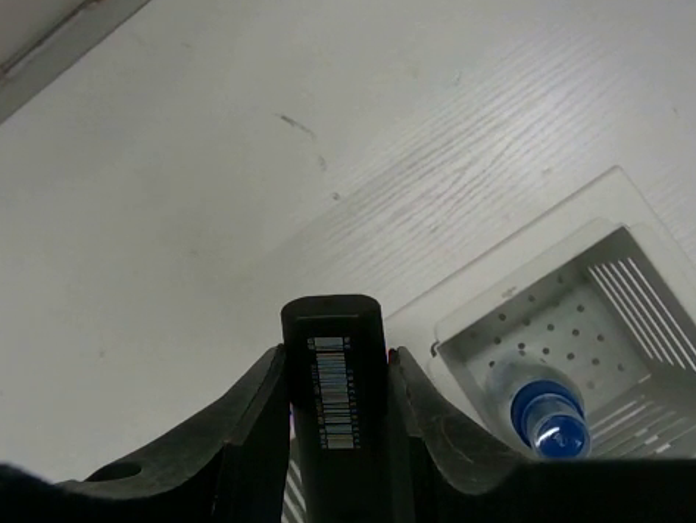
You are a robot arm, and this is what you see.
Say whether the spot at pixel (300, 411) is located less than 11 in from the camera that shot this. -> yep
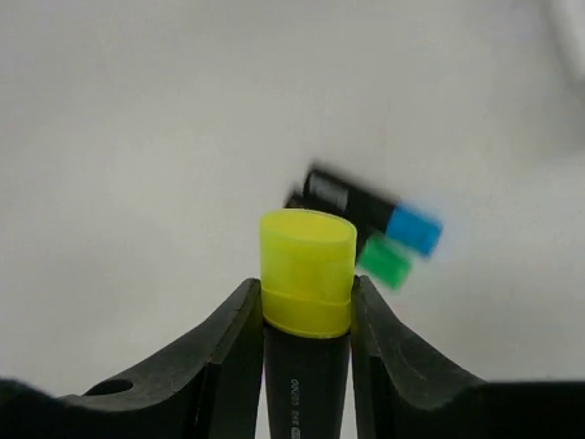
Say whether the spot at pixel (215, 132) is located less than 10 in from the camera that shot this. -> nope
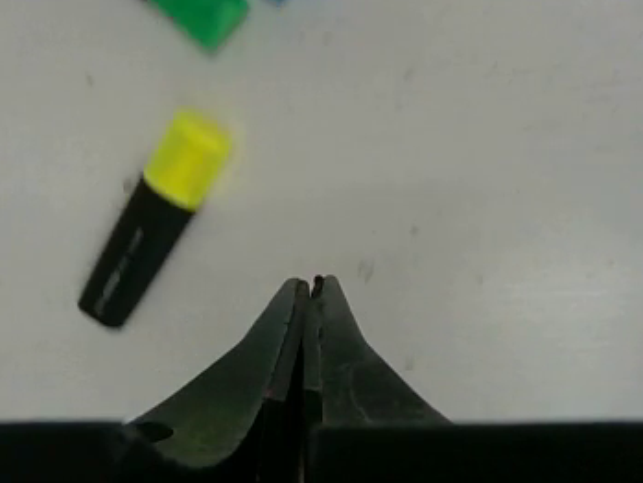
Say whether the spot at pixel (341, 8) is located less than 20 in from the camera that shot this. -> yep
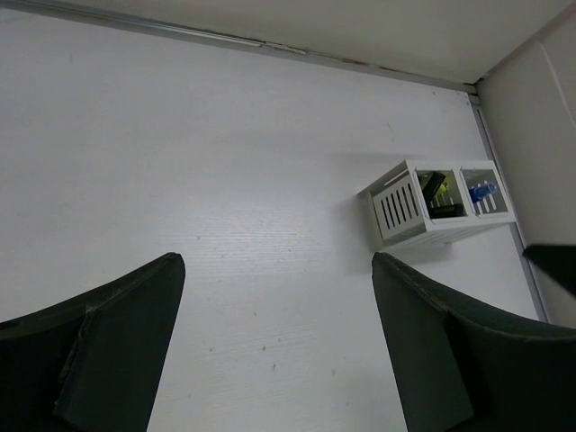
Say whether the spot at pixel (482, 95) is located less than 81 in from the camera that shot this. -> yep
